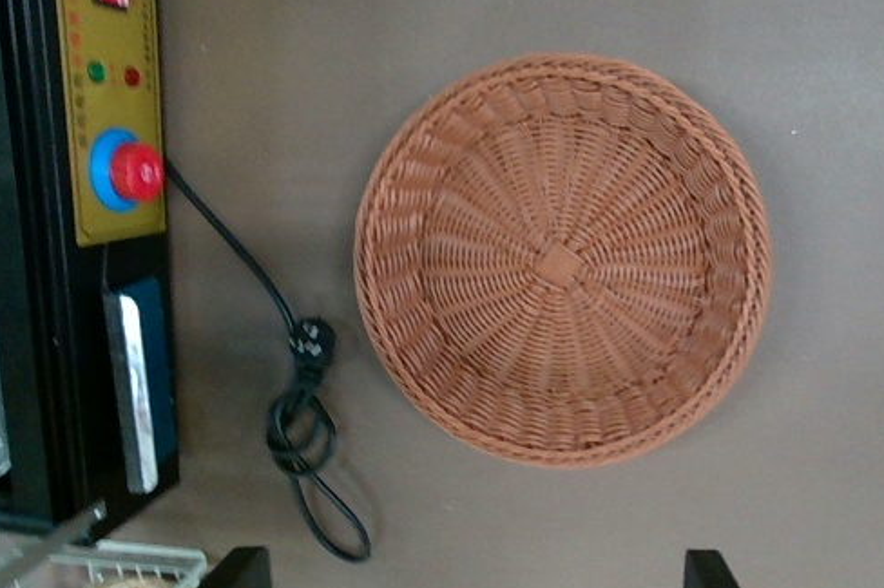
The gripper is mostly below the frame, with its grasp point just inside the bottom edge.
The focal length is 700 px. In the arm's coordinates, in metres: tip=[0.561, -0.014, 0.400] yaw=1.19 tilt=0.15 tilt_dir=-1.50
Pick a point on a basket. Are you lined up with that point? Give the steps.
Basket: pixel (566, 257)
Where the gripper would land: (584, 288)
Offset right in the picture: about -0.014 m
Offset up in the picture: about 0.024 m
Picture right, in the arm's axes = (cos(yaw), sin(yaw)) = (cos(1.19), sin(1.19)) = (0.372, 0.928)
Picture up, in the arm's axes = (-sin(yaw), cos(yaw)) = (-0.928, 0.372)
Move = offset right * picture right + offset up * picture up = -0.014 * (0.372, 0.928) + 0.024 * (-0.928, 0.372) = (-0.027, -0.004) m
Target = tip + move = (0.561, -0.014) + (-0.027, -0.004) = (0.534, -0.018) m
Distance to move = sqrt((-0.027)^2 + (-0.004)^2) = 0.027 m
Lined up (within 0.02 m)? 0.027 >= 0.02, so no
